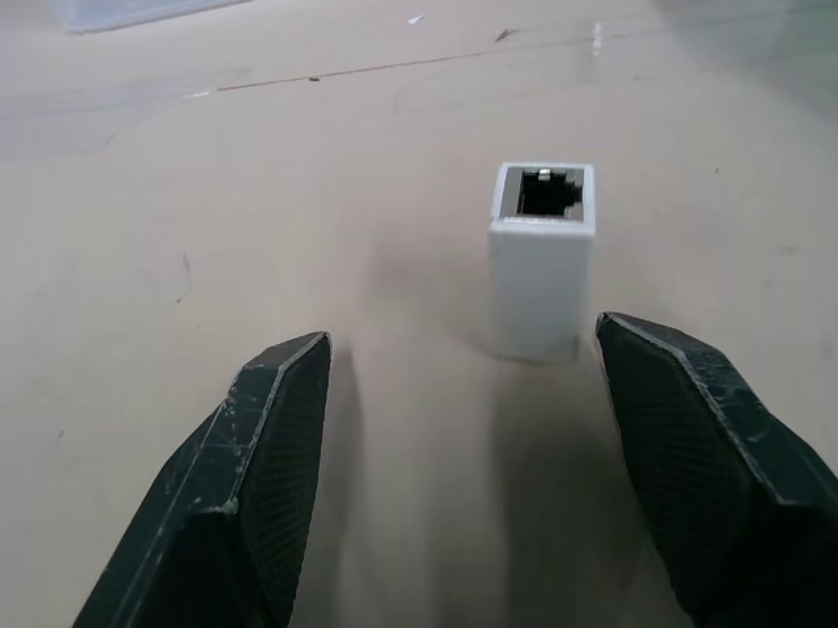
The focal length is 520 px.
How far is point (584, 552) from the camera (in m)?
0.082
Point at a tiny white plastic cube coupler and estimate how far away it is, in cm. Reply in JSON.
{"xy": [542, 229], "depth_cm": 8.6}
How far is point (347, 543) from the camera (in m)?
0.087
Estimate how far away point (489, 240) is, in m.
0.090
